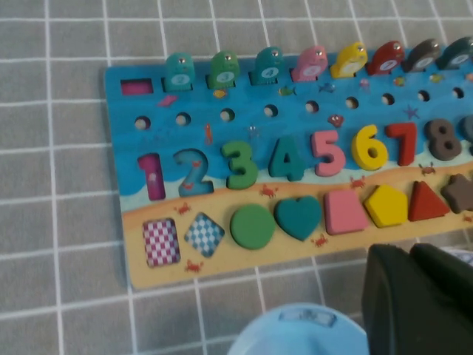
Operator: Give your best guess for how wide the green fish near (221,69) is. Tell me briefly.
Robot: 2.4 cm or so.
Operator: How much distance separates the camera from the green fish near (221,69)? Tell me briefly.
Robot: 36.4 cm or so.
